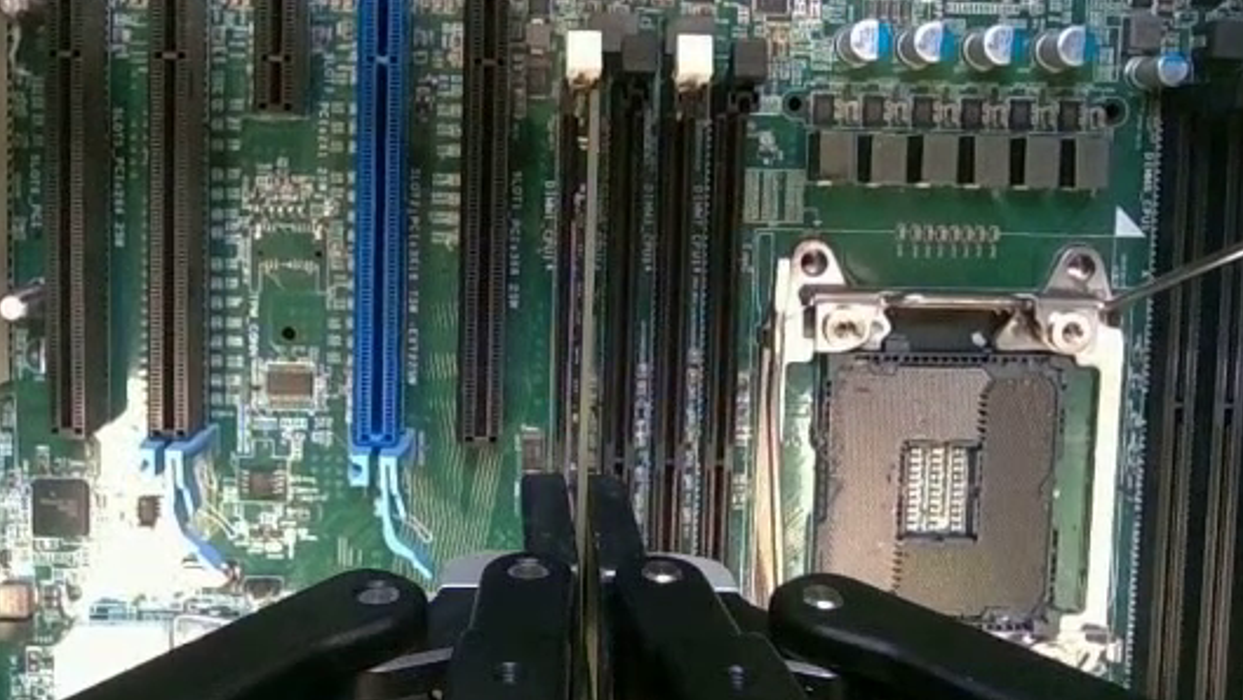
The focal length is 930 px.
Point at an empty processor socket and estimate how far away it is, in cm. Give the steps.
Location: (938, 470)
Edges: (819, 481), (1052, 492)
Size in pixels = √((1052 − 819)² + (492 − 481)²) = 233 px
Actual size ≈ 4.9 cm
Distance from the camera = focal length × actual size / size in pixels = 930 × 4.9 / 233 = 19.6 cm
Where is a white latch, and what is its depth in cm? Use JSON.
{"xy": [579, 59], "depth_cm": 17.0}
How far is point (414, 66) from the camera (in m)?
0.187
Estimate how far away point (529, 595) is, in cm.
10.4
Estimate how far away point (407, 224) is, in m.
0.186
